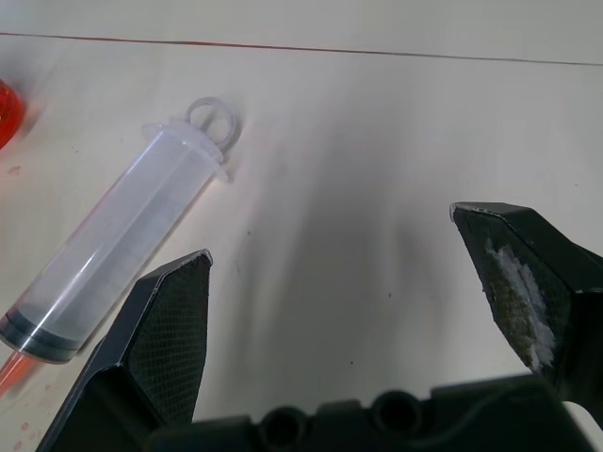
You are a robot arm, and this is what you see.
What distance is there between point [156, 73] and point [46, 329]? Report lengths in millimeters. Reply in plain English.
Answer: Looks like 171 mm.
Checking: how far is point [46, 329] from my camera right now? Report lengths in millimeters. Reply in plain English.
Answer: Somewhere near 157 mm.
From where the camera stands, is point [421, 373] or point [239, 212] closer? Reply in plain English.
Answer: That would be point [421, 373].
depth of point [172, 325]
Report lengths in millimeters. Reply in plain English.
Answer: Point [172, 325] sits about 76 mm away.
